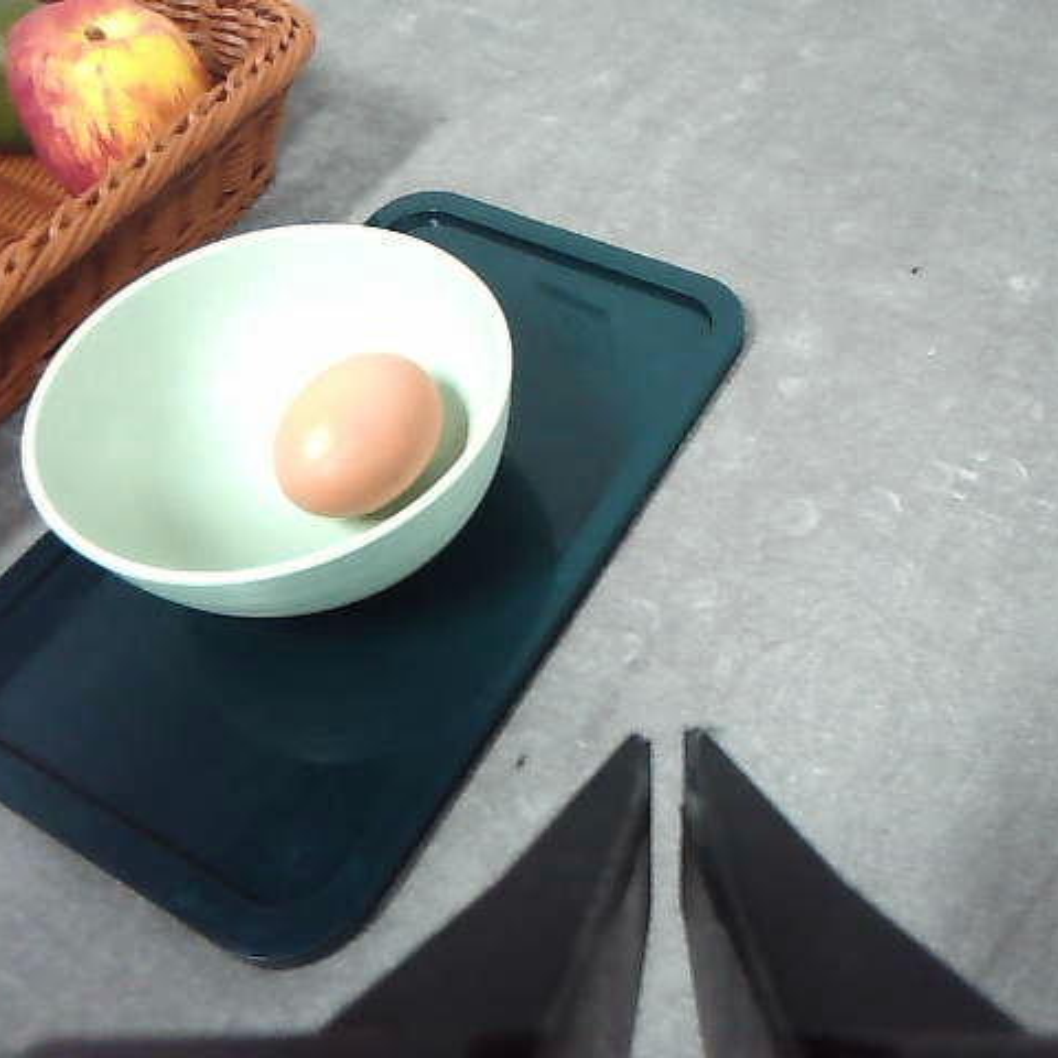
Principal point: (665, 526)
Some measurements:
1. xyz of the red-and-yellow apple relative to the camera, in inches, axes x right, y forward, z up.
(-7.7, 13.8, 6.3)
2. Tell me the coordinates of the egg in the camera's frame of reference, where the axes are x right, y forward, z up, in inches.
(-3.4, 11.1, 1.1)
